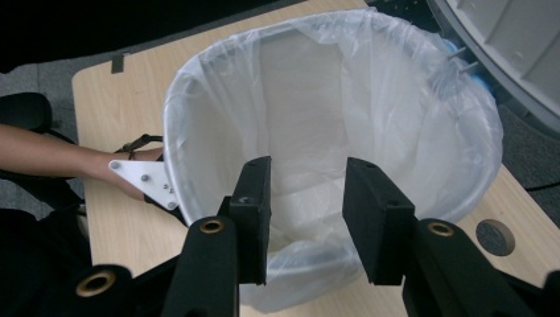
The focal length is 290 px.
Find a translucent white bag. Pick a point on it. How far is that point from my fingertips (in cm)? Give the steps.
Where the fingertips would meet: pixel (302, 175), depth ≈ 11.2 cm
Translucent white bag: pixel (330, 124), depth ≈ 35.4 cm
Ahead = object depth - fingertip depth = 35.4 - 11.2 = 24.2 cm
Right of the fingertips ≈ 5.4 cm
Down from the fingertips ≈ -4.8 cm
Total distance = √(ahead² + right² + down²) = √(24.2² + 5.4² + (-4.8)²) = 25.3 cm
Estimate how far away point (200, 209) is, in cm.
17.0
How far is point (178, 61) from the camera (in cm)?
53.9
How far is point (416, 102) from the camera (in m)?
0.225
